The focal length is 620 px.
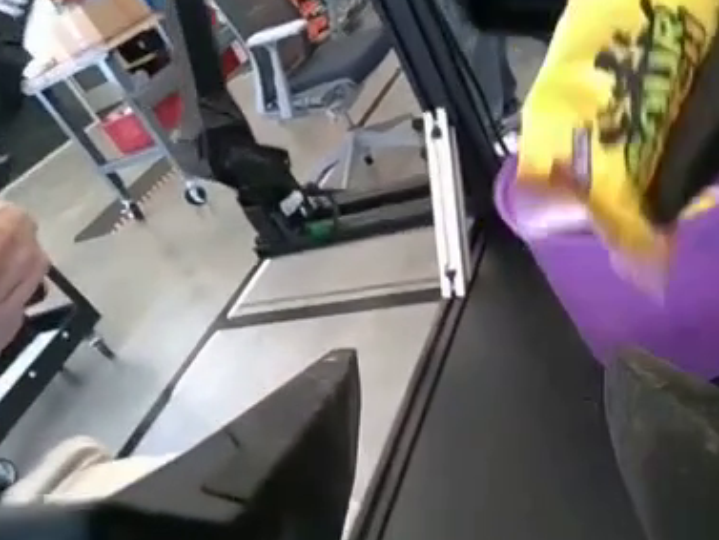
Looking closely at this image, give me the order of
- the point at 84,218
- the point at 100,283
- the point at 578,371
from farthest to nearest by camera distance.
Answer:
the point at 84,218
the point at 100,283
the point at 578,371

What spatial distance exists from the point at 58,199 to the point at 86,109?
1.594 meters

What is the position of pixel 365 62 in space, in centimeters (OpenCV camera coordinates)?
(3.0, -87.3, 260.4)

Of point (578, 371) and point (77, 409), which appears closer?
point (578, 371)

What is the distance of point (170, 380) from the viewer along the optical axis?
232.6cm

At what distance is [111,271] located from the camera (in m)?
3.660

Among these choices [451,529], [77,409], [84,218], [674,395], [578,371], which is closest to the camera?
[674,395]

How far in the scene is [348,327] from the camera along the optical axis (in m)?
2.028

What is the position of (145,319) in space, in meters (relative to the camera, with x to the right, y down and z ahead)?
(-0.955, 0.224, 2.901)

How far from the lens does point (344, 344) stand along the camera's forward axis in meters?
1.962

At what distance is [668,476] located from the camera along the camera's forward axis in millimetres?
79

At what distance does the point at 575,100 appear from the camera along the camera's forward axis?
136 millimetres

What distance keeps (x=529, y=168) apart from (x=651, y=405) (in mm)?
73

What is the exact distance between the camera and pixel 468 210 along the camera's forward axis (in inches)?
20.98

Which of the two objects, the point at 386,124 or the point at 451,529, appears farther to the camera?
the point at 386,124

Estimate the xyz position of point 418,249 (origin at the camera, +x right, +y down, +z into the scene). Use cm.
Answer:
(5.5, -1.9, 55.7)

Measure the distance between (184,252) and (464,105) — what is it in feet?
9.888

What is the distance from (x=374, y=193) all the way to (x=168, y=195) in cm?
388.1

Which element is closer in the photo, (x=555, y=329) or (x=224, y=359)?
(x=555, y=329)

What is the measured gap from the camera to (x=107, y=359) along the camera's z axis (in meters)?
2.758

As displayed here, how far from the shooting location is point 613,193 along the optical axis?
0.134 metres

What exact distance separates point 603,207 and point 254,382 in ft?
6.517

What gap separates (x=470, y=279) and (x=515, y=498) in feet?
0.671
